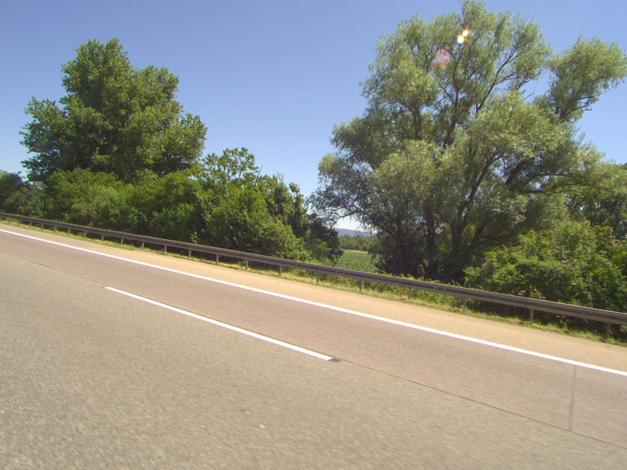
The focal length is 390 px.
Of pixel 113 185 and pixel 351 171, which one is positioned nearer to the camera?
pixel 351 171

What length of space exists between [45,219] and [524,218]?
35.2m

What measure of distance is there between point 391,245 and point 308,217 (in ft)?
20.8

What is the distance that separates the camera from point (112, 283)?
9.42 m

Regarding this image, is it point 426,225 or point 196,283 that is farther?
point 426,225

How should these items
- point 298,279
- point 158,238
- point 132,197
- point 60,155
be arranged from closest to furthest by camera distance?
point 298,279
point 158,238
point 132,197
point 60,155

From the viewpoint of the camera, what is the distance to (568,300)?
482 inches

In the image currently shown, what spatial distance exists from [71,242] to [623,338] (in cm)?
2474

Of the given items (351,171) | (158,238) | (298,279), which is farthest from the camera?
(351,171)

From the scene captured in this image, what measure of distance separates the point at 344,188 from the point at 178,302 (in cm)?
2141

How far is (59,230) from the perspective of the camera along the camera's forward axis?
3111 cm

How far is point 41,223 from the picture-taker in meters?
28.5

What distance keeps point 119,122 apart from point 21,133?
31.6ft

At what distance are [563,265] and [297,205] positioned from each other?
1310 cm

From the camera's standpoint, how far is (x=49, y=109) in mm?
40970

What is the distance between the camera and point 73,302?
22.7ft

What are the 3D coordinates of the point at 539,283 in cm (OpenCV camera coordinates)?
(751, 155, 1241)

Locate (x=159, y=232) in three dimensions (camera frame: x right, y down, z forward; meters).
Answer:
(-9.23, -0.11, 23.85)

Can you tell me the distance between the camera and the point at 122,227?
26521 mm

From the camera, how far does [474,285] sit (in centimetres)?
1498

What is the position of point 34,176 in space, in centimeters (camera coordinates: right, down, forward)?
(-2803, -563, 4054)

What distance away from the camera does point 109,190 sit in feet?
104

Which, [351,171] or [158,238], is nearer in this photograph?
[158,238]
